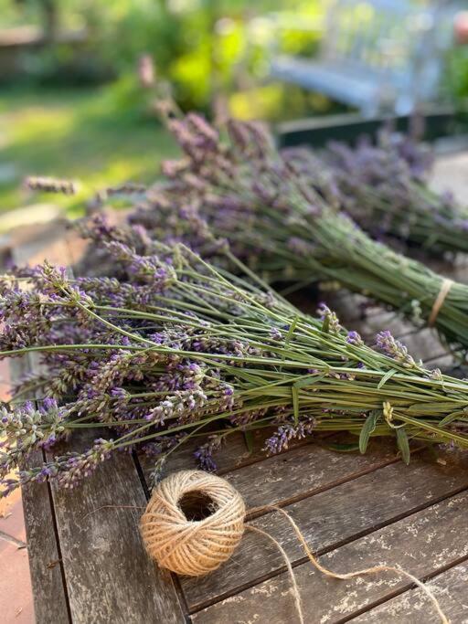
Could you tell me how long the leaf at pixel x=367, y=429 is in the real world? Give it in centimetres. 3
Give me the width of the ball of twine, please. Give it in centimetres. 7
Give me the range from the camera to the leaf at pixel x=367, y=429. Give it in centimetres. 64
